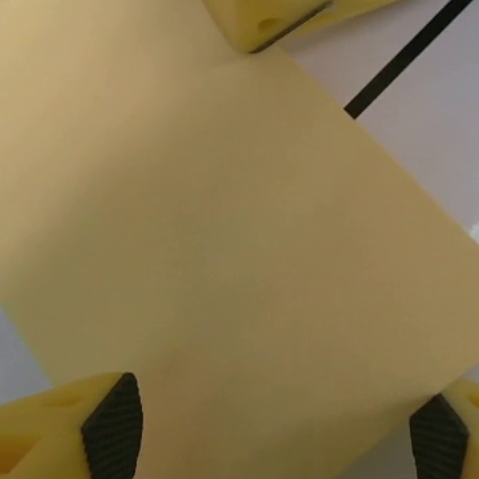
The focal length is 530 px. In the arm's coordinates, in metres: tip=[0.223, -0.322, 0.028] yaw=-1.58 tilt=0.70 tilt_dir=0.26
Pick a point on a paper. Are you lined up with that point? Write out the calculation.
Paper: at (191, 218)
Going straight down, the gripper lands at: (294, 386)
Offset right in the picture ~ -0.024 m
Offset up in the picture ~ 0.038 m
Picture right, in the arm's axes = (cos(yaw), sin(yaw)) = (cos(-1.58), sin(-1.58)) = (-0.009, -1.000)
Picture up, in the arm's axes = (-sin(yaw), cos(yaw)) = (1.000, -0.009)
Move = offset right * picture right + offset up * picture up = -0.024 * (-0.009, -1.000) + 0.038 * (1.000, -0.009) = (0.038, 0.024) m
Target = tip + move = (0.223, -0.322) + (0.038, 0.024) = (0.261, -0.298) m
Length of the move = sqrt(0.038**2 + 0.024**2) = 0.045 m
Lined up (within 0.02 m)? 0.045 >= 0.02, so no
